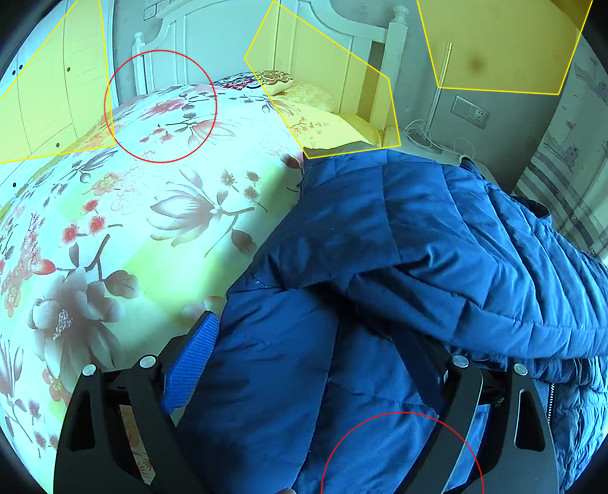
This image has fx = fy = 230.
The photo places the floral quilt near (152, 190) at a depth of 146 millimeters.
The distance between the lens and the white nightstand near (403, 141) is 762 millimeters.
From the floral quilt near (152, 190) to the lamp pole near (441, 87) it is 1009 millimeters.
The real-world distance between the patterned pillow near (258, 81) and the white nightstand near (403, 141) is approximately 559 millimeters.
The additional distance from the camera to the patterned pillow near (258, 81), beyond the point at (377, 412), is 523 millimeters.
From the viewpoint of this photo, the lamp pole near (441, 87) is 641 millimeters away.
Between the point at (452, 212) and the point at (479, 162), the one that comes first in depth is the point at (452, 212).
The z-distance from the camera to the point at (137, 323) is 106 millimeters.
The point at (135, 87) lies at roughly 1032 millimeters from the camera.
